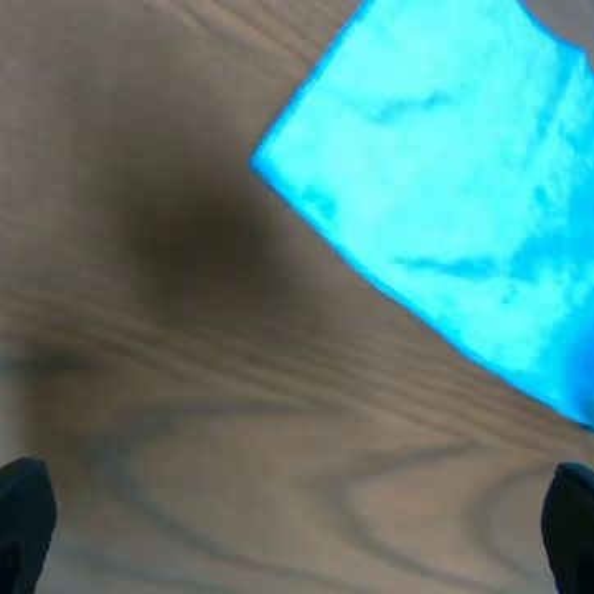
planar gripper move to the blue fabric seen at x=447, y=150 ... right: 4.0 inches, up: 0.2 inches
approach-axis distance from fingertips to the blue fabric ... 11.2 inches
